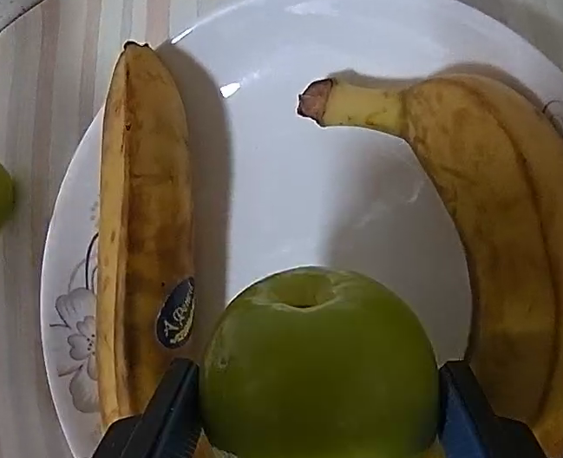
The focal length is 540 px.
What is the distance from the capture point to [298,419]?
98 millimetres

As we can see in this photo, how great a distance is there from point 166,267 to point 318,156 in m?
0.06

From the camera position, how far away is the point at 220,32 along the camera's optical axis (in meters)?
0.17

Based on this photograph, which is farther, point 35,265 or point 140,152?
point 35,265

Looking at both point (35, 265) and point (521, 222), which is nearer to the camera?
point (521, 222)

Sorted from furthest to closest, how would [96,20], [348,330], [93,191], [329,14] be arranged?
[96,20] → [93,191] → [329,14] → [348,330]

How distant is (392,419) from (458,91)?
79 millimetres

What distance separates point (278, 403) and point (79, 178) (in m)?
0.14

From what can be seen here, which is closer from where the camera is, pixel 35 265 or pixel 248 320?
pixel 248 320

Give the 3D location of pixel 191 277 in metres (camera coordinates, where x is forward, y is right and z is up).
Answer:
(0.178, -0.030, -0.016)

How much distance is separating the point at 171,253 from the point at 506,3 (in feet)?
0.45

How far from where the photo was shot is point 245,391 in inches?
4.05

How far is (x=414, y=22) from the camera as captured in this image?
142 millimetres

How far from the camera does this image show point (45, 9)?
0.896 feet

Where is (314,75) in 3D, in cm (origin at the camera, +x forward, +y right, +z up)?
(17.0, 1.0, 5.0)

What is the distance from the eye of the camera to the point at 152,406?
0.10m

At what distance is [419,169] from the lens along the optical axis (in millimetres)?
158

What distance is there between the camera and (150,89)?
0.17 m

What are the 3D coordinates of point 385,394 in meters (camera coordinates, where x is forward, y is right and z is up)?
(0.100, 0.020, -0.032)

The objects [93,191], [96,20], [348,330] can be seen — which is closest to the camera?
[348,330]

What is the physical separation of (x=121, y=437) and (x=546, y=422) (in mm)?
92

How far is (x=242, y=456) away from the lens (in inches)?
4.08

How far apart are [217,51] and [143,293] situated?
8.5 cm
